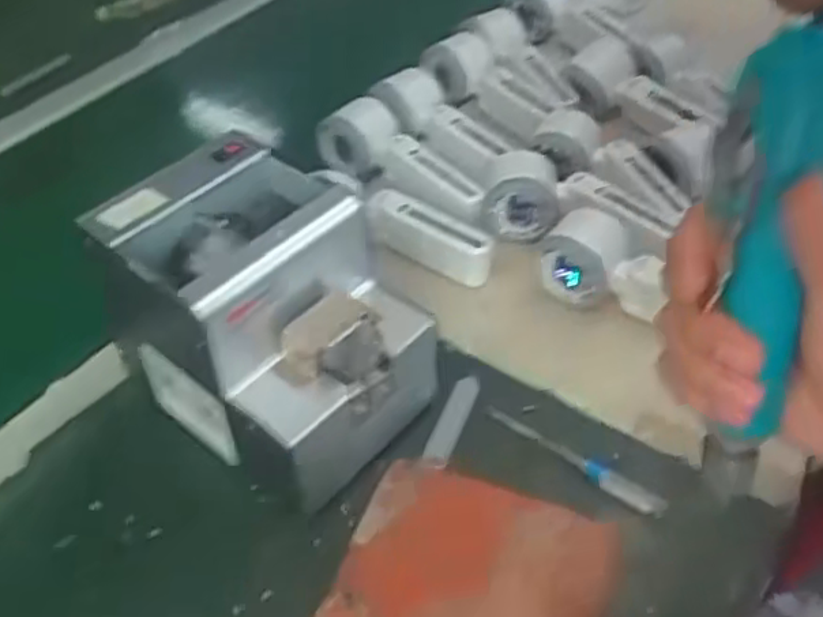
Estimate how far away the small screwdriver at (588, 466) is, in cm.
52.5
